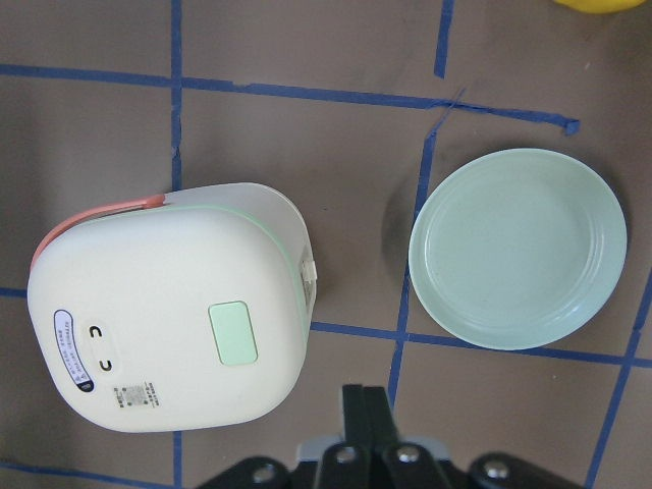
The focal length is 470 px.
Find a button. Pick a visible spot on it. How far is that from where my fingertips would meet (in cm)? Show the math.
Where the fingertips would meet: at (364, 418), depth ≈ 16.0 cm
Button: at (229, 316), depth ≈ 30.7 cm
Ahead = object depth − fingertip depth = 30.7 − 16.0 = 14.7 cm
Right of the fingertips ≈ -7.8 cm
Down from the fingertips ≈ -1.1 cm
Distance = √(ahead² + right² + down²) = √(14.7² + (-7.8)² + (-1.1)²) = 16.7 cm
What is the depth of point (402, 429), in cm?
53.9
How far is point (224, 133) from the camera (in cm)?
45.9
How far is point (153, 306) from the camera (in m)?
0.307
